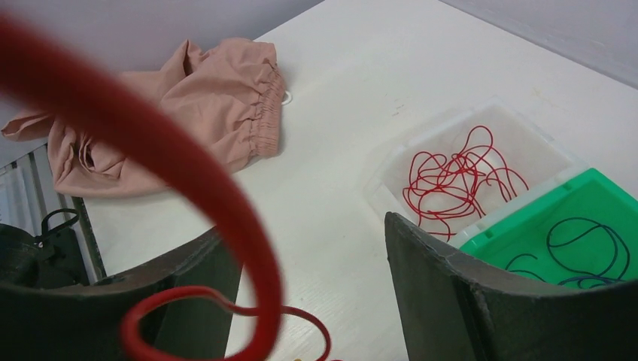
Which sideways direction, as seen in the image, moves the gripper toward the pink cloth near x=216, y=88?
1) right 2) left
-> 2)
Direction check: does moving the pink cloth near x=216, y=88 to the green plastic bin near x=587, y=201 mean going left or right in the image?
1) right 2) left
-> 1)
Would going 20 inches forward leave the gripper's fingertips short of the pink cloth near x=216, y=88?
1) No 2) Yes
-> 1)
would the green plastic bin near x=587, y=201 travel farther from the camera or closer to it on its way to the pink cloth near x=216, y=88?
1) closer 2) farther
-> 2)
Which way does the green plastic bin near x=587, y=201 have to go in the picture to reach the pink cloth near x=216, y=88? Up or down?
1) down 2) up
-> 2)
